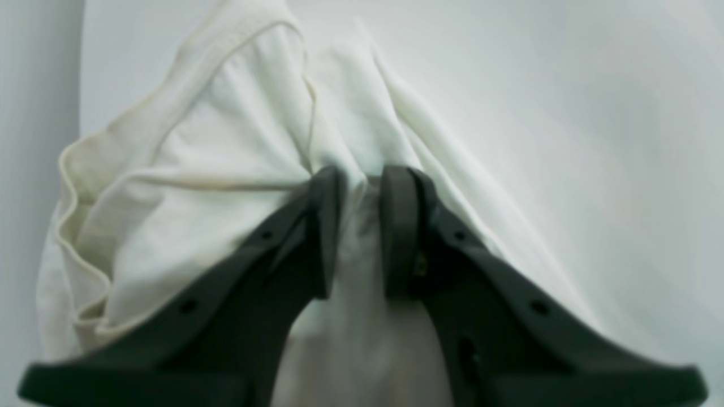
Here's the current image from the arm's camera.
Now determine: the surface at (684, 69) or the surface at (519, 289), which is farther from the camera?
the surface at (684, 69)

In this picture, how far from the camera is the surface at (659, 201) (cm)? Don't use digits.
nine centimetres

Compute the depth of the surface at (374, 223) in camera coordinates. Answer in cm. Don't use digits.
eleven centimetres

